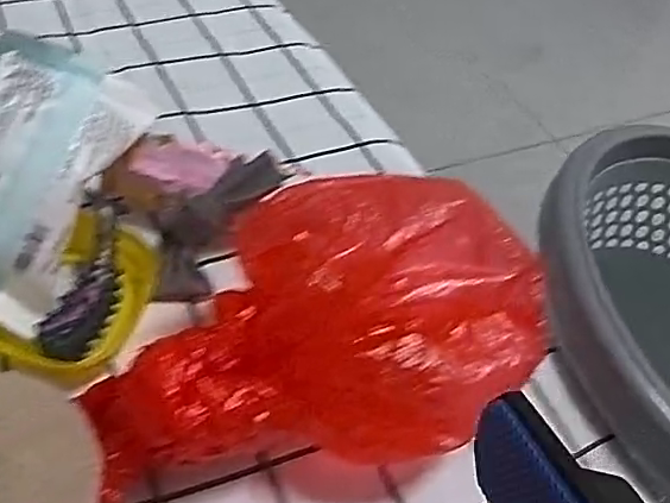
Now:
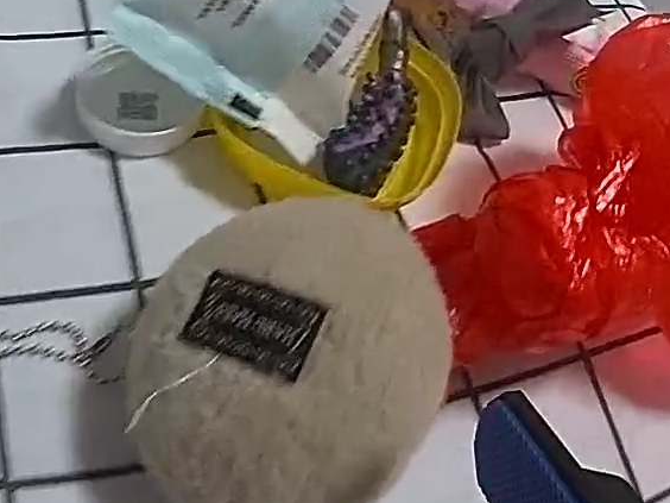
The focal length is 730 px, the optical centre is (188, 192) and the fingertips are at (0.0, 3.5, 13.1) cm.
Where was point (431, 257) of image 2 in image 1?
[88, 407]
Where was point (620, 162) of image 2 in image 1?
[239, 320]
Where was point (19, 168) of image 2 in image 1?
out of view
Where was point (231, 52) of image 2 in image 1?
out of view
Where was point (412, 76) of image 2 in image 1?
[120, 259]
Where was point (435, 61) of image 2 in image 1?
[140, 242]
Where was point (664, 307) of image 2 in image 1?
[295, 428]
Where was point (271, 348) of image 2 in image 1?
out of view
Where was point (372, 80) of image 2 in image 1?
[83, 267]
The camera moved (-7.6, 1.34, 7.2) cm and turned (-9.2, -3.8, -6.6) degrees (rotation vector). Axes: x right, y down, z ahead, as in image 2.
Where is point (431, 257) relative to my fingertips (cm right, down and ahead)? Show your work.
In image 1: (88, 407)
Lens distortion: small
Corrected for the turn = (88, 407) rotated by (9.2, 3.8, 6.6) degrees = (123, 274)
Parallax in x = 123 - 431 = -308 px
Pixels from centre = 123 - 188 = -65 px
Depth = (focal length * move right - pixels from centre * move ahead) / parallax = (730 * (-7.6) - (-65) * 7.2) / (-308) = (-5548 - (-468)) / (-308) = -5080 / (-308) = 16.5 cm
Right of the camera: about 5.7 cm
Down from the camera: about 1.5 cm
Offset = (right, down, depth) - fingertips = (5.7, 1.5, 16.5) - (0.0, 3.5, 13.1) = (5.7, -2.0, 3.4) cm
Would closing now pinch that exact spot? no
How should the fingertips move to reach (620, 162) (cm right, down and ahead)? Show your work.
In image 1: (239, 320)
Lens distortion: too large to triangulate
Depth by eye: about 15.2 cm
Right of the camera: about 10.3 cm
Down from the camera: about -0.7 cm
Offset = (right, down, depth) - fingertips = (10.3, -0.7, 15.2) - (0.0, 3.5, 13.1) = (10.3, -4.2, 2.1) cm
Would closing now pinch that exact spot? no
